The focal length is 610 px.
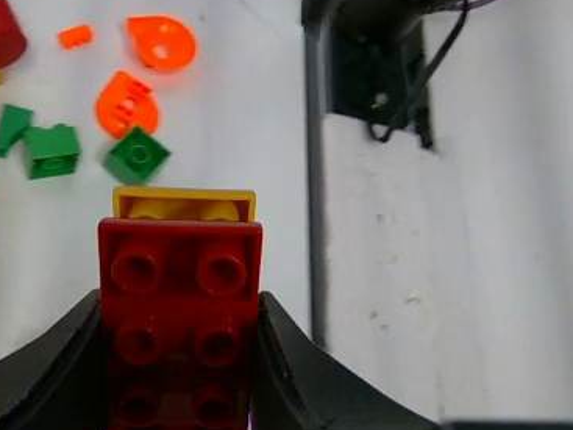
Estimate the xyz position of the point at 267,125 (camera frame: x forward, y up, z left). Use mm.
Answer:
(479, 69, 16)

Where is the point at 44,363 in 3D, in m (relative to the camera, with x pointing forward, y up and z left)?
(0.092, -0.023, 0.038)

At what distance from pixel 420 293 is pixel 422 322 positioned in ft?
0.076

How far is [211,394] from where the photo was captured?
0.123 meters

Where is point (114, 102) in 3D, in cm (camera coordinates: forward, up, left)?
(42.1, 7.9, 12.1)

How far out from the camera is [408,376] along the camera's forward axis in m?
0.444

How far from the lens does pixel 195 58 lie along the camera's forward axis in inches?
18.62

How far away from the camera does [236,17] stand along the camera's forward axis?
50.8 centimetres

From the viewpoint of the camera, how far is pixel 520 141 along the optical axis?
2.002 ft

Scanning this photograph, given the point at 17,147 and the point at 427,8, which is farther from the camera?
the point at 427,8

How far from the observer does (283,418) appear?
0.082 metres

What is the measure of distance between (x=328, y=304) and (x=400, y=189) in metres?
0.124

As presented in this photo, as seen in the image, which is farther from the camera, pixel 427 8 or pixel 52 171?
pixel 427 8

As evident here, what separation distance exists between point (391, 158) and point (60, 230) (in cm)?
27.3

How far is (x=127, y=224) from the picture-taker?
114 mm

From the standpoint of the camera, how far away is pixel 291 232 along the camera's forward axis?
45.2 centimetres

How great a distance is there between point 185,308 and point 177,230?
0.054 feet

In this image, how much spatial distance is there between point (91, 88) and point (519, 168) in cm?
39.4

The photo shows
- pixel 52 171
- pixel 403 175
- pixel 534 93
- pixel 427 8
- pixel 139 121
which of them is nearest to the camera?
pixel 52 171

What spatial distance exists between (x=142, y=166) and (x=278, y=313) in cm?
29.0

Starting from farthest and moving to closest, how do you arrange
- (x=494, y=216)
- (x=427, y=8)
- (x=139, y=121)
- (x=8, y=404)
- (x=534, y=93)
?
(x=534, y=93)
(x=494, y=216)
(x=427, y=8)
(x=139, y=121)
(x=8, y=404)

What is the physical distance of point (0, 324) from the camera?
33.8 centimetres

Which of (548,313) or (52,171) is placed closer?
(52,171)
